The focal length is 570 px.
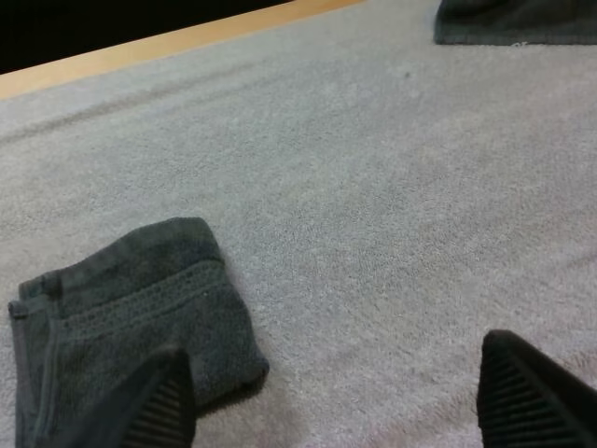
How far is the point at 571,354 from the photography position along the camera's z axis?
31.5 cm

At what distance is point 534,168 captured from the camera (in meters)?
0.418

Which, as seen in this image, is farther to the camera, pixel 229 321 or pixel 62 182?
pixel 62 182

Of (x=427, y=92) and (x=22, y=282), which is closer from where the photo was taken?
(x=22, y=282)

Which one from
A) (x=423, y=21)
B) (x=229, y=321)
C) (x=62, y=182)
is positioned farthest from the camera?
(x=423, y=21)

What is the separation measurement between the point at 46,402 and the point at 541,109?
1.339ft

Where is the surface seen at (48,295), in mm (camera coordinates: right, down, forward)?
(-159, 37, 348)

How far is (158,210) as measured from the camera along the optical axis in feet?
1.343

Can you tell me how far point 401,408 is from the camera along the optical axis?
299 millimetres

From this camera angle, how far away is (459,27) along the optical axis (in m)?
0.536

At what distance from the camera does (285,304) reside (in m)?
0.355

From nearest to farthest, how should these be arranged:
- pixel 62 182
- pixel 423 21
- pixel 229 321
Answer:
pixel 229 321
pixel 62 182
pixel 423 21

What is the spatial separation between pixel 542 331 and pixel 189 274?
21.0cm

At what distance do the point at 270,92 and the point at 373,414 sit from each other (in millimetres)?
308

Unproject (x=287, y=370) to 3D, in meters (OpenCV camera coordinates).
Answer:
(-0.013, 0.077, 0.321)

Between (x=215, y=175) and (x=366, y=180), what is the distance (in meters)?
0.115

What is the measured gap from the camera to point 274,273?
0.371m

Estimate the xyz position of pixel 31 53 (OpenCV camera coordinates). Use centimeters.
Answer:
(-46.1, -29.8, 94.5)

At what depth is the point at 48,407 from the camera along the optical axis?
295 millimetres

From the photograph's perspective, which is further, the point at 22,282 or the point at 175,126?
the point at 175,126

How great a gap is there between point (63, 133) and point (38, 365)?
0.231 meters

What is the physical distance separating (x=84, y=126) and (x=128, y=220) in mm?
129

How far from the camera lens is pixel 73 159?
17.78 inches
